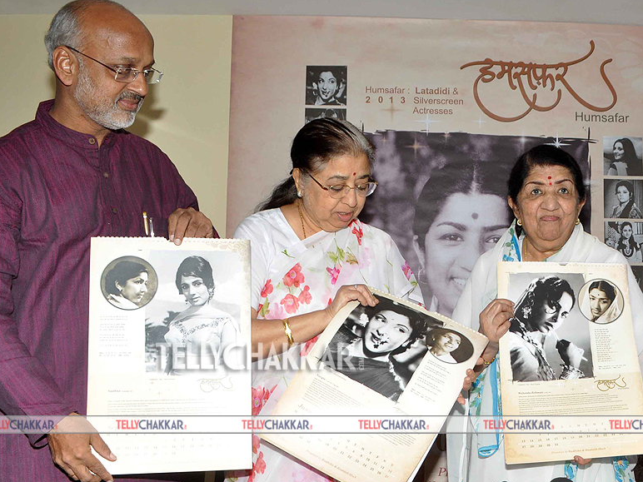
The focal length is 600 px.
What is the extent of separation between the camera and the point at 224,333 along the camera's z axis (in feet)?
5.77

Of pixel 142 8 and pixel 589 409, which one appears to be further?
pixel 142 8

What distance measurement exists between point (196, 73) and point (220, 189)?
2.55 feet

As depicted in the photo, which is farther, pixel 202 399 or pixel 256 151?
pixel 256 151

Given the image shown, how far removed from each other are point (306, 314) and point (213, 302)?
38 centimetres

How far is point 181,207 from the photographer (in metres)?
2.24

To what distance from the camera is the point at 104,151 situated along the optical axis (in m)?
2.00

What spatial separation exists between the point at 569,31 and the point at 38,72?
351cm

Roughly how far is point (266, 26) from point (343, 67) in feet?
1.87

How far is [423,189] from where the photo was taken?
3924 millimetres

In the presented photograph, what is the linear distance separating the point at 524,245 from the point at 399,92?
1795 mm

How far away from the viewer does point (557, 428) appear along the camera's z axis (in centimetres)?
188

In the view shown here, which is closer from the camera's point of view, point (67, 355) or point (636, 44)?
point (67, 355)

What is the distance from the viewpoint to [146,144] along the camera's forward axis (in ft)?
7.29

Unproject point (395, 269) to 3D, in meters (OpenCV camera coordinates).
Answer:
(0.29, 0.11, 2.34)

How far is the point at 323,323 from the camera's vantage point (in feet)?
6.59

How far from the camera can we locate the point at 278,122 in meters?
3.95

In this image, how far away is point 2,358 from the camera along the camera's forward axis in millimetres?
1599

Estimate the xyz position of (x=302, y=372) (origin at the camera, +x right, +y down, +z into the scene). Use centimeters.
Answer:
(-6, 41, 187)

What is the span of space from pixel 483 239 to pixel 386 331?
2.18m

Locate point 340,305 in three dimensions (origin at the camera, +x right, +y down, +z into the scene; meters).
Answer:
(0.06, 0.21, 1.97)
